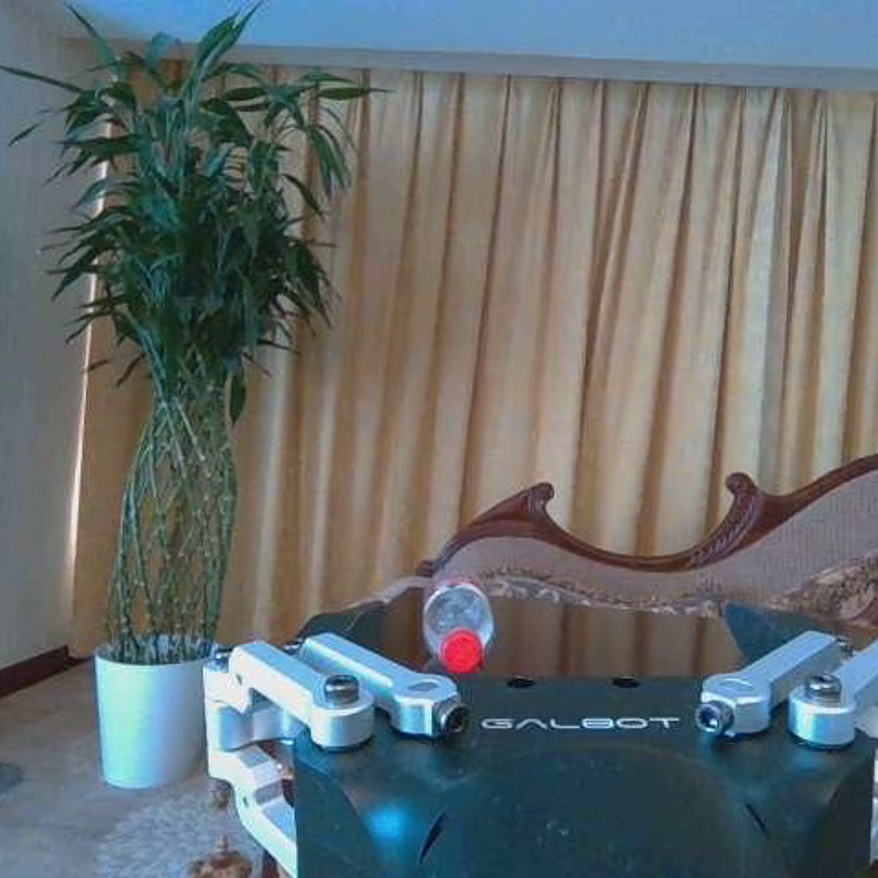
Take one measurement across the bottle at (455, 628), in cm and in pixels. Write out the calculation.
Real size ≈ 6.1 cm
Edge pixels: (423, 628), (494, 628)
Size in the image = 494 − 423 = 71 px
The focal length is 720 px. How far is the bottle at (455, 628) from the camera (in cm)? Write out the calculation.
Distance from the camera = focal length × real size ÷ size in the image = 720 × 6.1 ÷ 71 = 61.9 cm
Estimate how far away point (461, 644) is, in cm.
56.8
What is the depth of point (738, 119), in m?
2.555
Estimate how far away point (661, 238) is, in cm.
257.1
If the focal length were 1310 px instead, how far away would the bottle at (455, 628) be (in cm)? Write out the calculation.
Distance from the camera = focal length × real size ÷ size in the image = 1310 × 6.1 ÷ 71 = 112.5 cm
